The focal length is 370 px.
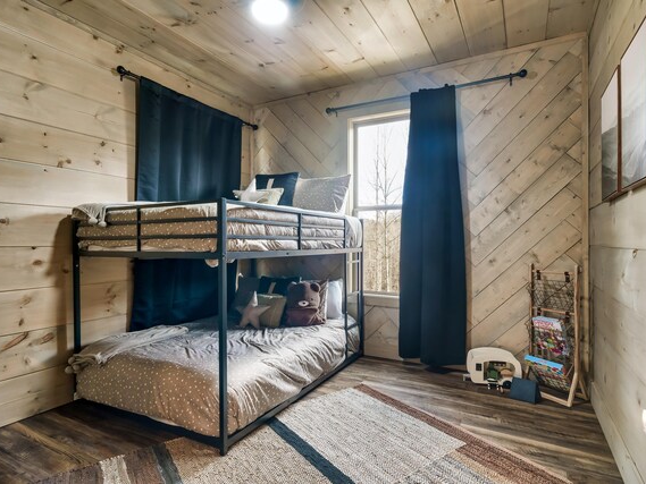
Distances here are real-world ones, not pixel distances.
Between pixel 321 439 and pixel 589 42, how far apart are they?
294cm

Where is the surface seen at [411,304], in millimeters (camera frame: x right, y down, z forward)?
(701, 493, 2918)

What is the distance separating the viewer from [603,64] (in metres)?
2.00

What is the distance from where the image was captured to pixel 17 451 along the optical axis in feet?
5.96

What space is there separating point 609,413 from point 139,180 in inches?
124

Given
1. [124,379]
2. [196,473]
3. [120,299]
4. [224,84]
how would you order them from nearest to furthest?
[196,473]
[124,379]
[120,299]
[224,84]

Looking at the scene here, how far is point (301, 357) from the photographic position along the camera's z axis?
7.75ft

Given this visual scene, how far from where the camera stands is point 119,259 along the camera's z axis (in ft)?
8.55

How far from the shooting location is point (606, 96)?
1.85 metres

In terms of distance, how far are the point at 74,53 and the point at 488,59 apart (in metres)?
2.81

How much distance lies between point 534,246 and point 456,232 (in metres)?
0.53

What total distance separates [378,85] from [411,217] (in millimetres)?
1191

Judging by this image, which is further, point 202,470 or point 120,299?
point 120,299

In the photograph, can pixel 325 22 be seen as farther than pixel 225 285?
Yes

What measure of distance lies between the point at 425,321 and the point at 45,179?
2.66 metres

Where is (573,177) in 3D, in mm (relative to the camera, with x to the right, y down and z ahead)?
(1709, -440, 2497)

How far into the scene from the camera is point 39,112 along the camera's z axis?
216 cm

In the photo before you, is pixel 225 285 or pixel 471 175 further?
pixel 471 175

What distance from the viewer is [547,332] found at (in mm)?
2429

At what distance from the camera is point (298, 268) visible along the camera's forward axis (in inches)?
139

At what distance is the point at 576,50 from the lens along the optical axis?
2482 millimetres

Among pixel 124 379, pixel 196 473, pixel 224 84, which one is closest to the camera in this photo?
pixel 196 473

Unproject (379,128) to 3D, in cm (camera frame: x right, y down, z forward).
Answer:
(51, -101, 329)
